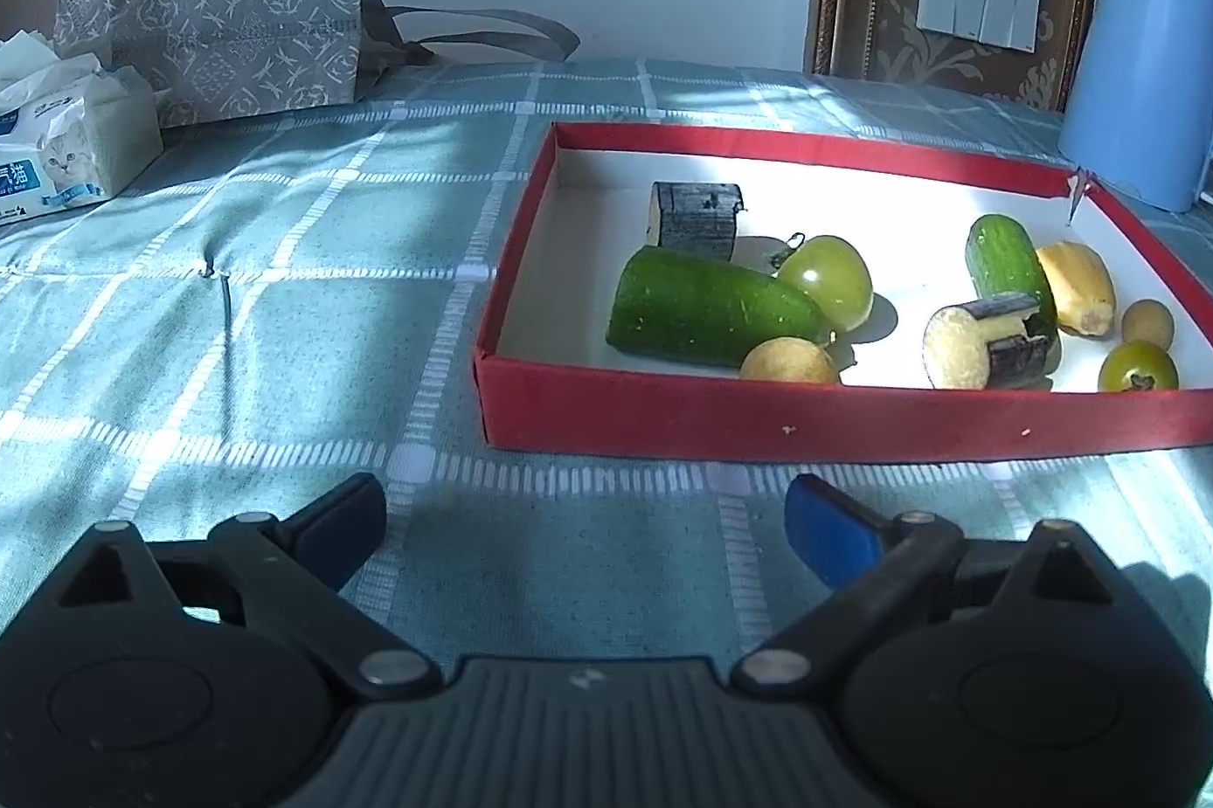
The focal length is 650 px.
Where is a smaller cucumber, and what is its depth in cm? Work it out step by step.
Location: (682, 306)
Endpoints: (616, 294), (831, 339)
Size in the image = √((831 - 616)² + (339 - 294)²) = 220 px
Actual size ≈ 6.9 cm
Distance from the camera = focal length × actual size / size in the image = 650 × 6.9 / 220 = 20.4 cm
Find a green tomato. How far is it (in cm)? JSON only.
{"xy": [827, 270], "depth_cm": 21.0}
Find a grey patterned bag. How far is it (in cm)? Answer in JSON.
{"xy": [268, 33], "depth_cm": 41.5}
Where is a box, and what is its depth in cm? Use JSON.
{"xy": [551, 384], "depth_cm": 16.4}
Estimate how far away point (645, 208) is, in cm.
30.2
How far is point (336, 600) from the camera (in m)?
0.072
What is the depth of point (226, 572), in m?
0.076
